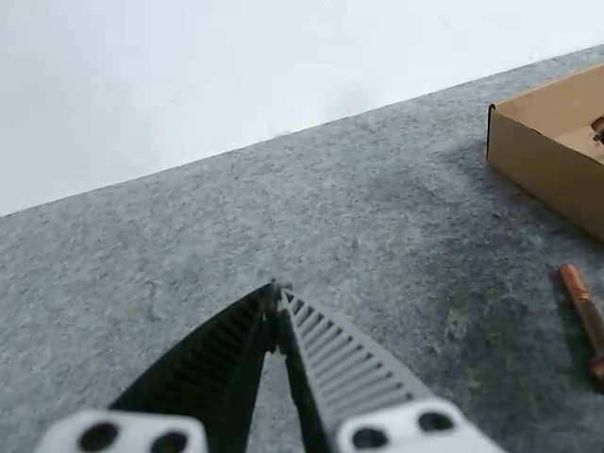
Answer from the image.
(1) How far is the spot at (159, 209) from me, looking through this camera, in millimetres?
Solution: 397 mm
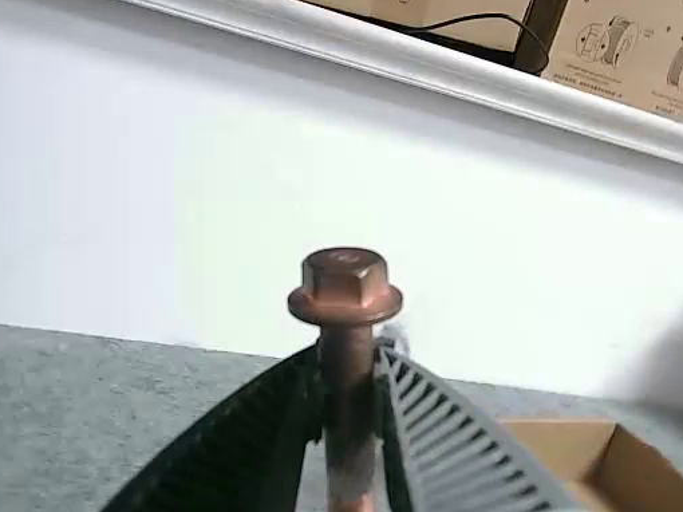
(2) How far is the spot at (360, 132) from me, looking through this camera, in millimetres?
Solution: 457 mm
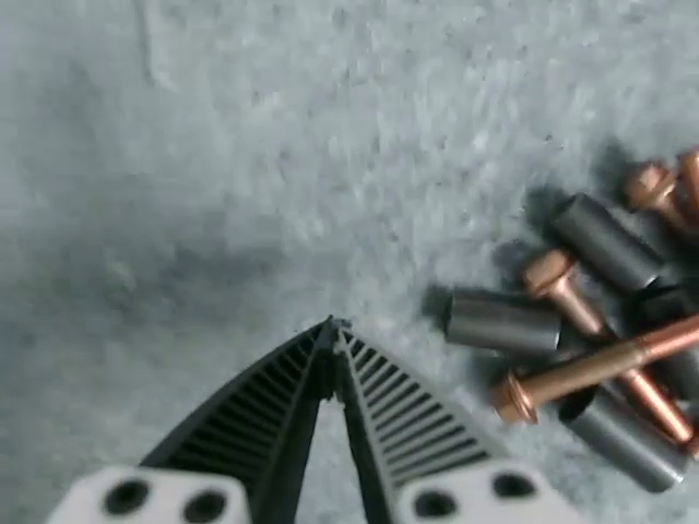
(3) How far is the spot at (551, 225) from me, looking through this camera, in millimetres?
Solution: 165 mm
